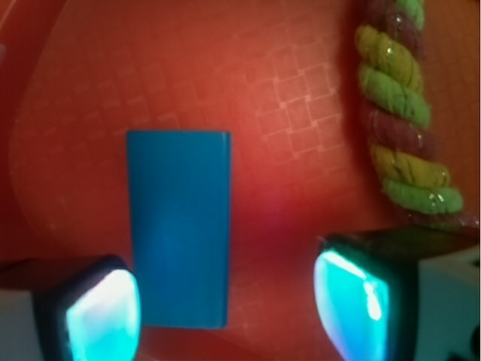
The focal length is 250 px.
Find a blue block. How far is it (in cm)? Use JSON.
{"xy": [179, 225], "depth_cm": 7.4}
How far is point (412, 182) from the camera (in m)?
0.067
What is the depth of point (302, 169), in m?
0.082
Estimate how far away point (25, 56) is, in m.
0.072
